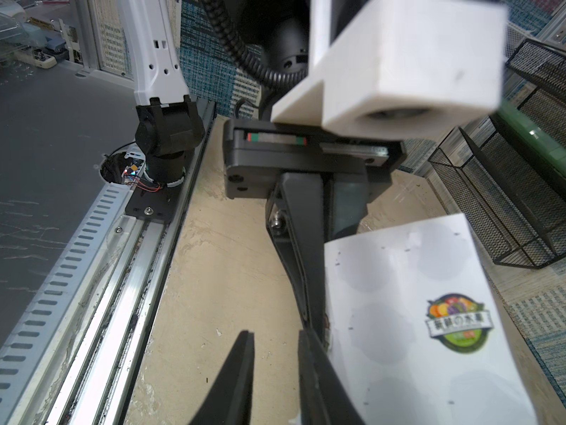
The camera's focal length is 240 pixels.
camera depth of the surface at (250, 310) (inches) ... 14.0
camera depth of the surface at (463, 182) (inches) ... 23.7
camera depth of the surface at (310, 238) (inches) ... 4.7
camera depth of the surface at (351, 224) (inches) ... 5.0
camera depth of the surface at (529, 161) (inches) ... 21.8
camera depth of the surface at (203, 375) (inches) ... 11.4
